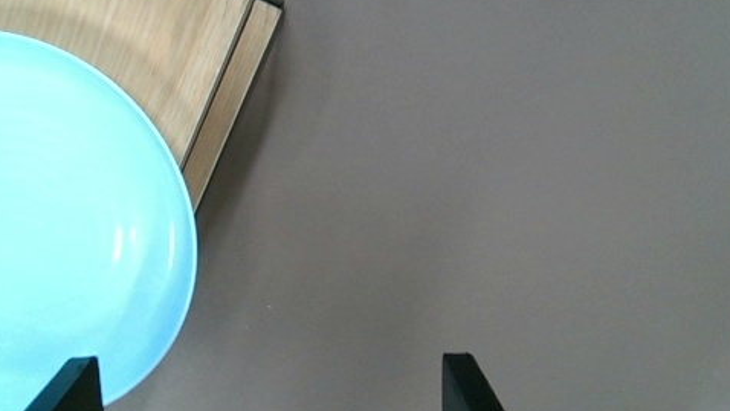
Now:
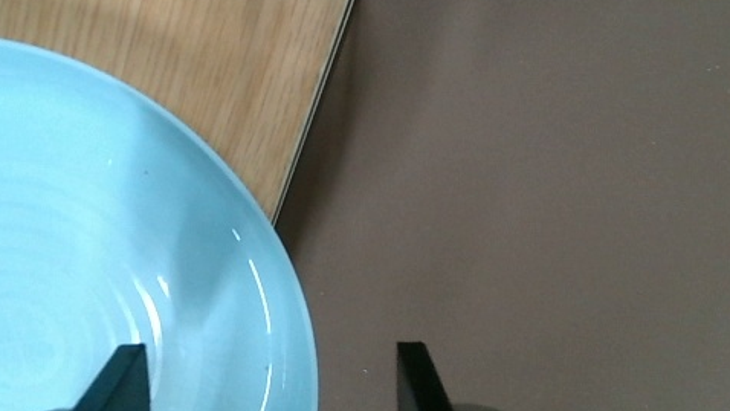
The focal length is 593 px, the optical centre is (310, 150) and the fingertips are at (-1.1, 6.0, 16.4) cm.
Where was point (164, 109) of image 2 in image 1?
[118, 85]
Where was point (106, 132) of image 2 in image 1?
[81, 96]
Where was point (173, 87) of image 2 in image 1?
[126, 73]
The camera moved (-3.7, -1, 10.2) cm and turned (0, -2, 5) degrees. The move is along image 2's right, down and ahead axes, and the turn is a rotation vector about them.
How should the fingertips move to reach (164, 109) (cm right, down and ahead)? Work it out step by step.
In image 1: (118, 85)
Lens distortion: small
Without the rotation = (118, 85) rotated by (0, 2, -5) degrees = (136, 102)
Shift in x = 136 - 164 = -28 px
Pixels from centre = 136 - 310 = -174 px
Depth = (focal length * move right - pixels from centre * move ahead) / shift = (593 * (-3.7) - (-174) * 10.2) / (-28) = (-2194.1 - (-1774.8)) / (-28) = -419.3 / (-28) = 15.0 cm
Right of the camera = (x - centre x) * depth / focal length = (164 - 310) * 15.0 / 593 = -3.7 cm
Down from the camera = (y - centre y) * depth / focal length = (109 - 150) * 15.0 / 593 = -1.0 cm
From the fingertips = (right, down, depth) - fingertips = (-3.7, -1.0, 15.0) - (-1.1, 6.0, 16.4) = (-2.6, -7.0, -1.4) cm
Is that point where the fingertips would close? no
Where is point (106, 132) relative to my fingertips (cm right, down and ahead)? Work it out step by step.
In image 1: (81, 96)
Lens distortion: small, but the parallax is too slight for a reliable depth
Depth by eye: about 15.1 cm
Right of the camera = (x - centre x) * depth / focal length = (106 - 310) * 15.1 / 593 = -5.2 cm
Down from the camera = (y - centre y) * depth / focal length = (132 - 150) * 15.1 / 593 = -0.5 cm
From the fingertips = (right, down, depth) - fingertips = (-5.2, -0.5, 15.1) - (-1.1, 6.0, 16.4) = (-4.1, -6.5, -1.3) cm
Is that point where the fingertips would close? no
